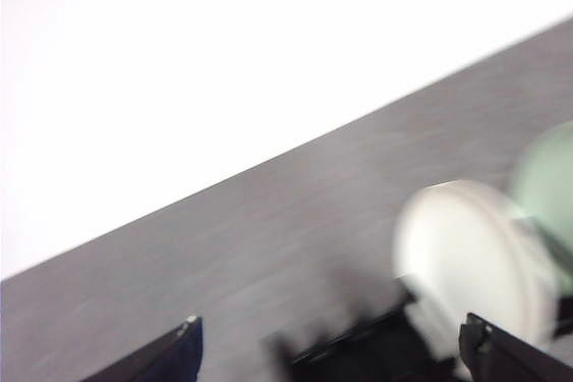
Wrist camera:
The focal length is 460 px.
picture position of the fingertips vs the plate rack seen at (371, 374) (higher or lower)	higher
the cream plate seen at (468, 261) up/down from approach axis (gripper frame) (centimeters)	12.2 down
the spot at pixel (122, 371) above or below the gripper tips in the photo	below
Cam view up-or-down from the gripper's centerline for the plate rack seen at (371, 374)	down
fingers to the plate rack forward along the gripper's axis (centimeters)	30.9
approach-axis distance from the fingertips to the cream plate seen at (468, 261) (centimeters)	33.0
